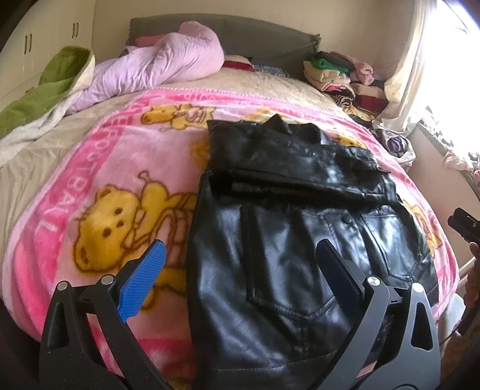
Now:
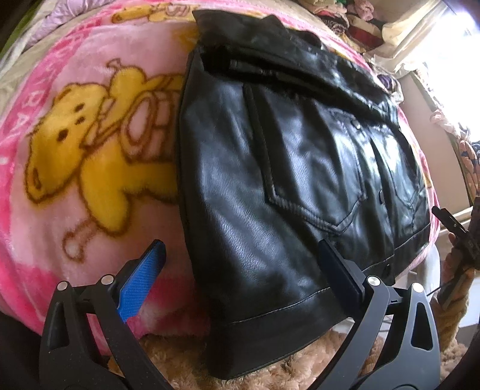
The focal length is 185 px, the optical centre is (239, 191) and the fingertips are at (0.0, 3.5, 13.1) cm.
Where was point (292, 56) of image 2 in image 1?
[286, 168]
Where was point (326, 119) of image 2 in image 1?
[311, 226]
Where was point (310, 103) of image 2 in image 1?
[298, 214]
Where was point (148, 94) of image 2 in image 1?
[170, 212]
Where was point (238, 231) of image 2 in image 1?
[223, 318]
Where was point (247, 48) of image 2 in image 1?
[245, 170]
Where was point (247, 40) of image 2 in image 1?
[248, 158]
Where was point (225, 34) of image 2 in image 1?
[229, 156]
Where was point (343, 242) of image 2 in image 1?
[315, 329]
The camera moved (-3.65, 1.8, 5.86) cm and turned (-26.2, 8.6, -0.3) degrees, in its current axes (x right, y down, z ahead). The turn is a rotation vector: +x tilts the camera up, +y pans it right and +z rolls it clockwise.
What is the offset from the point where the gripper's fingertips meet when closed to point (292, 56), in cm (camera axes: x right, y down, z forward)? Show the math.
Same point in image 1: (286, 168)
Lens distortion: too large to triangulate
Depth ≈ 19.0 cm
Right of the camera ≈ 7.0 cm
Down from the camera ≈ -17.8 cm
Offset = (right, down, depth) − fingertips = (7.0, -17.8, 19.0) − (0.0, 3.5, 13.1) = (7.0, -21.3, 5.9) cm
Between the fingers? no
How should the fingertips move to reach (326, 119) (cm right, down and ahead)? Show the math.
Same point in image 1: (311, 226)
Lens distortion: too large to triangulate
Depth ≈ 17.7 cm
Right of the camera ≈ 9.6 cm
Down from the camera ≈ -7.9 cm
Offset = (right, down, depth) − fingertips = (9.6, -7.9, 17.7) − (0.0, 3.5, 13.1) = (9.6, -11.4, 4.6) cm
Between the fingers? no
